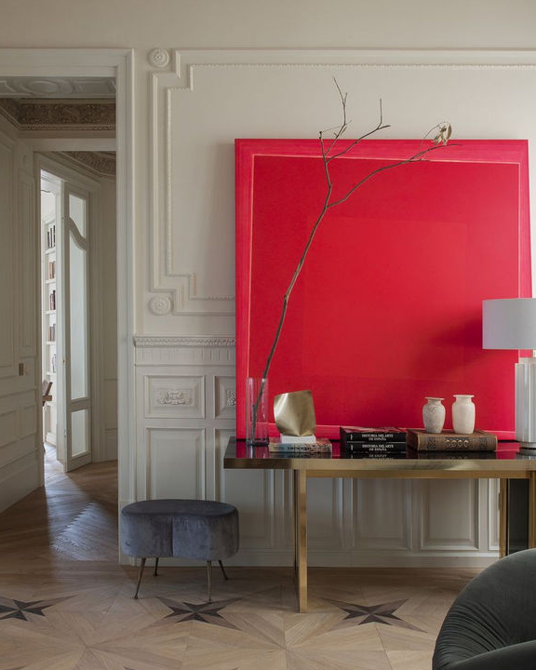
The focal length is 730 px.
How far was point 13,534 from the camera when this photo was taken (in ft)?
14.9

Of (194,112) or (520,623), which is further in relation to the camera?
(194,112)

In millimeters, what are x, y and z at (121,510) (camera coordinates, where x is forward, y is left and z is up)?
(3702, 745, -891)

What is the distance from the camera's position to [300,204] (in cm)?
385

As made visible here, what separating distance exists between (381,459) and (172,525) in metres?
1.03

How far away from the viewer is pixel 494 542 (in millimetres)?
3927

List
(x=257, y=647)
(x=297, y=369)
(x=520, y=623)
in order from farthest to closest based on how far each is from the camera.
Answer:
(x=297, y=369)
(x=257, y=647)
(x=520, y=623)

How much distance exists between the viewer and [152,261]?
3.90 m

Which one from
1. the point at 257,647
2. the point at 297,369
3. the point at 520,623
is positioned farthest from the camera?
the point at 297,369

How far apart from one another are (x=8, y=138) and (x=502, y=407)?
158 inches

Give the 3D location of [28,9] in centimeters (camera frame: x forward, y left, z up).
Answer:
(392, 130, 177)

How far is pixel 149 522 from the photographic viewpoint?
345cm

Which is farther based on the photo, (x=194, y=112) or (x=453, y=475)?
(x=194, y=112)

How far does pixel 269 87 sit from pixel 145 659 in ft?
9.33

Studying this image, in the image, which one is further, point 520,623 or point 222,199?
point 222,199

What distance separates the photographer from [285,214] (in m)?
3.84

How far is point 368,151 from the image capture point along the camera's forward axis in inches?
152

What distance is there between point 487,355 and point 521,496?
2.44ft

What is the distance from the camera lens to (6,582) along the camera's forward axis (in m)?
3.66

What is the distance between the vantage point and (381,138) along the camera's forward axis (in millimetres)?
3895

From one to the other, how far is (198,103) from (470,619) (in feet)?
9.54

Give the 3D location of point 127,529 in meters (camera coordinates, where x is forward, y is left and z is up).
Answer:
(3.49, 0.67, -0.93)

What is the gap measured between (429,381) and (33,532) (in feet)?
8.66
